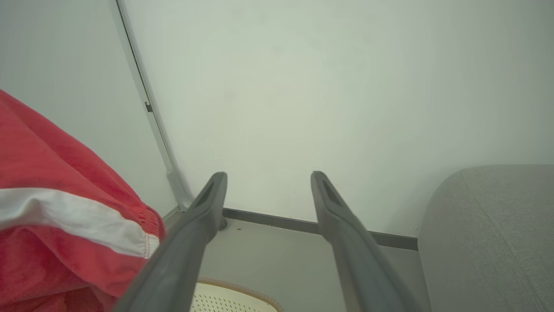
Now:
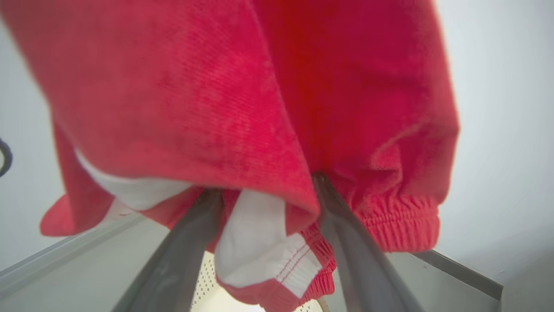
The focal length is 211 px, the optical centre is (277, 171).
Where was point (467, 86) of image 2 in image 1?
[317, 98]
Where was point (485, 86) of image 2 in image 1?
[328, 96]
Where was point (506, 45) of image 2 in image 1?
[330, 66]
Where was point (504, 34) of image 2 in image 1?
[325, 58]
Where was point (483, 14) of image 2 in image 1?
[309, 48]
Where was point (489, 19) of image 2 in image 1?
[313, 51]
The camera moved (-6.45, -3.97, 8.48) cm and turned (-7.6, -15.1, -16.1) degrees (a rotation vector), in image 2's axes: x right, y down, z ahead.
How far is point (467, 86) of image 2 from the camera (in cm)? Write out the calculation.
Same point in image 1: (317, 98)
Lens distortion: too large to triangulate
Depth by eye: about 38.6 cm
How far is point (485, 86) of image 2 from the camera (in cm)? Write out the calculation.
Same point in image 1: (328, 96)
Lens distortion: too large to triangulate
Depth by eye: about 36.6 cm
